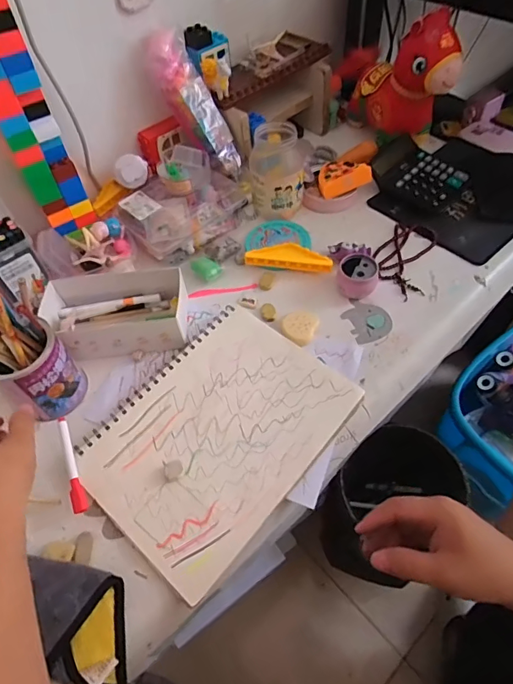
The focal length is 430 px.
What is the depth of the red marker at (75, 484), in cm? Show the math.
Edges: (61, 418), (83, 513)
True span across the line of sight ~ 10.5 cm
Span in the image = sqrt((83 - 61)**2 + (513 - 418)**2) = 98 px
Depth = focal length * true span / span in the image = 430 * 10.5 / 98 = 46.1 cm
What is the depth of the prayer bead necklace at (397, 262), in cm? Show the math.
Edges: (405, 226), (405, 301)
True span across the line of sight ~ 10.9 cm
Span in the image = 301 - 226 = 75 px
Depth = focal length * true span / span in the image = 430 * 10.9 / 75 = 62.5 cm
